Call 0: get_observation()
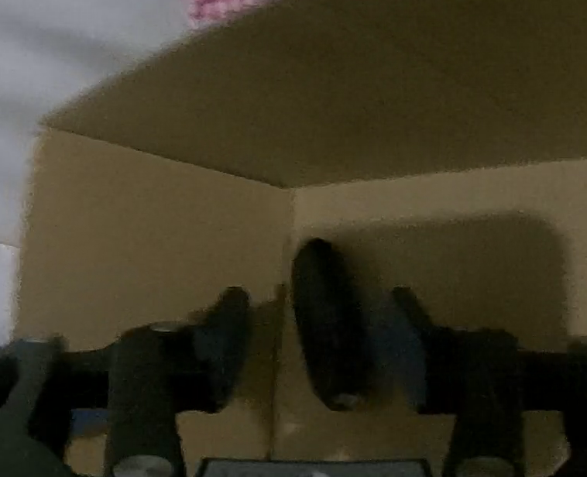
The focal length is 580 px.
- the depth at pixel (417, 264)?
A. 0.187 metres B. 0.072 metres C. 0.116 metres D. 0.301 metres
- A.
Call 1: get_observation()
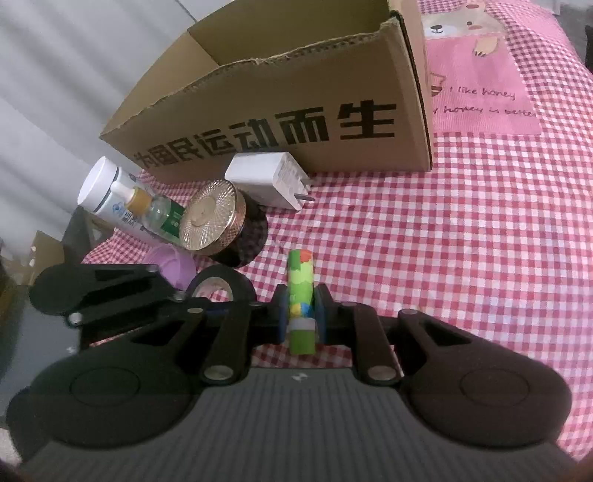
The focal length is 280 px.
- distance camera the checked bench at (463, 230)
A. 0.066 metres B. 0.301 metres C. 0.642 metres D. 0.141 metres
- D.
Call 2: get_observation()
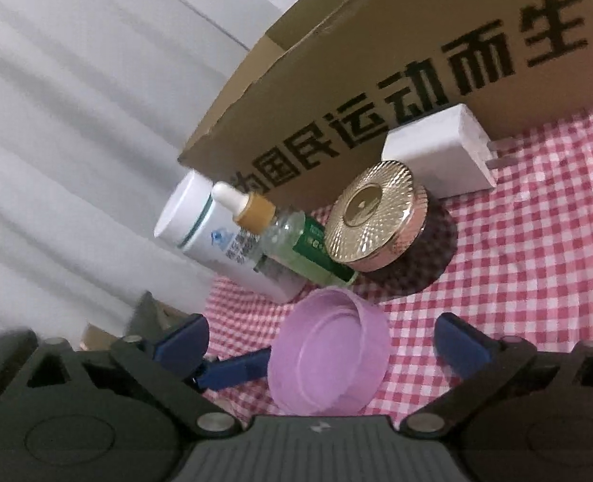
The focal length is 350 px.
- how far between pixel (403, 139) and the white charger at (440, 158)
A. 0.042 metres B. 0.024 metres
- B.
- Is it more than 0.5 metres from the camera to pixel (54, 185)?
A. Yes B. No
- A.
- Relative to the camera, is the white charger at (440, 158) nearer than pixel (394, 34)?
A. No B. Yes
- A.
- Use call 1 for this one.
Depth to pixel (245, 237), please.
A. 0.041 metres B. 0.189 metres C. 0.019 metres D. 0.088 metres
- B.
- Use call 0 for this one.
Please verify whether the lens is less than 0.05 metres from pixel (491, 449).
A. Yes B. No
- B.
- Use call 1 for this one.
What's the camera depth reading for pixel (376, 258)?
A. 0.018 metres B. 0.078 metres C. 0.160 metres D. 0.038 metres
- C.
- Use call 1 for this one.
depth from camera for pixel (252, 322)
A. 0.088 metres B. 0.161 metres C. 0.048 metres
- A.
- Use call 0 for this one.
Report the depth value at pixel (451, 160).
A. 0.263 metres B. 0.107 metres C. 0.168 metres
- C.
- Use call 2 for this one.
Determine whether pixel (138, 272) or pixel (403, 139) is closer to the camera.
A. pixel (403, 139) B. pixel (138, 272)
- A.
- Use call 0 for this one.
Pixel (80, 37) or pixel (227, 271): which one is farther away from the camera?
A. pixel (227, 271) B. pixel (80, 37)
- B.
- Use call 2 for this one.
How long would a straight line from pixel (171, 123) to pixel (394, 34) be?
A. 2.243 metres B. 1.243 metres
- B.
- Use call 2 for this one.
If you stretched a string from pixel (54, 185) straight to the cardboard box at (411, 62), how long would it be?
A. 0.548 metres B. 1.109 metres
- B.
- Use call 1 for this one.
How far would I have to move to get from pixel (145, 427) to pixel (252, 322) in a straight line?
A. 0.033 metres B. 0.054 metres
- B.
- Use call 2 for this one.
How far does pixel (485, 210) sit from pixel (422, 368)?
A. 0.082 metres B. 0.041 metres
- A.
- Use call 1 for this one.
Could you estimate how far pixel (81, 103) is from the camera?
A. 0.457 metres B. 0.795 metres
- B.
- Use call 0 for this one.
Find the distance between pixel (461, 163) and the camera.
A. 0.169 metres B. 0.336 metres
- A.
